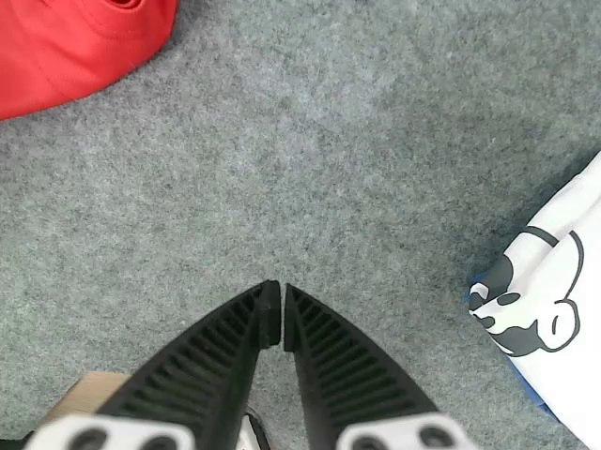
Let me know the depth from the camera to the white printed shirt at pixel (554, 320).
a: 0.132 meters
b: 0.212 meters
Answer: b
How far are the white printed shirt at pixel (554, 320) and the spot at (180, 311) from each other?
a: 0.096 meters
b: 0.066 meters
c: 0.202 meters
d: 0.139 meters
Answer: c
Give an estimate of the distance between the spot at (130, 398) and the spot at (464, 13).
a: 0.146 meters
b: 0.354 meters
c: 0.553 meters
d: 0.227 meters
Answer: d
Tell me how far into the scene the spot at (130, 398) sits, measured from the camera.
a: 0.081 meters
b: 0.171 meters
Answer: a
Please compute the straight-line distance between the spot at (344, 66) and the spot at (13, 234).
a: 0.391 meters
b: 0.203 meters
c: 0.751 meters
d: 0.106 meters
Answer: b
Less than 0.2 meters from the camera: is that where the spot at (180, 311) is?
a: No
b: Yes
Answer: a
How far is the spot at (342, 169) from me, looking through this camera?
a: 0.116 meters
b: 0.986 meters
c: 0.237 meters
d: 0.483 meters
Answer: c
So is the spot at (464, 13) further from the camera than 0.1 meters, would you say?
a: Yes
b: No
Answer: a
